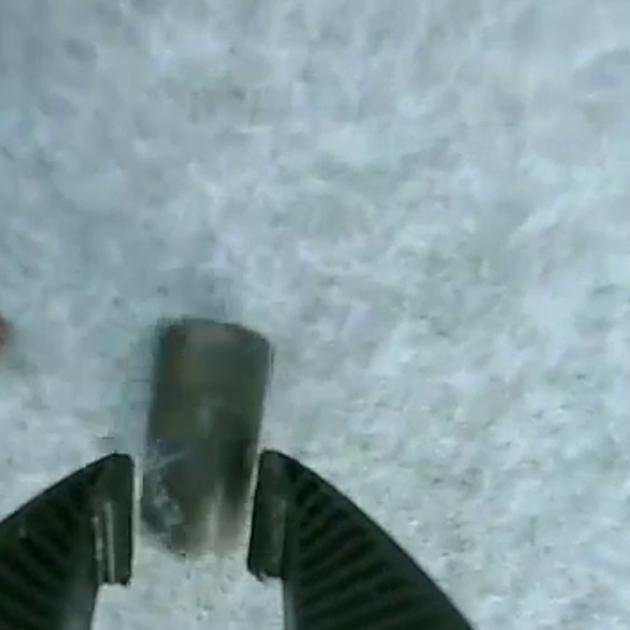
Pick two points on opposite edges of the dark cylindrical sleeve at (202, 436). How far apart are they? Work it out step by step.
Physical size ≈ 1.9 cm
Endpoints: (147, 431), (257, 442)
Apparent size = √((257 - 147)² + (442 - 431)²) = 111 px
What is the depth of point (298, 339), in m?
0.132
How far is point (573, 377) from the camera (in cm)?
13.7
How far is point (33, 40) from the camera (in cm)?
10.8
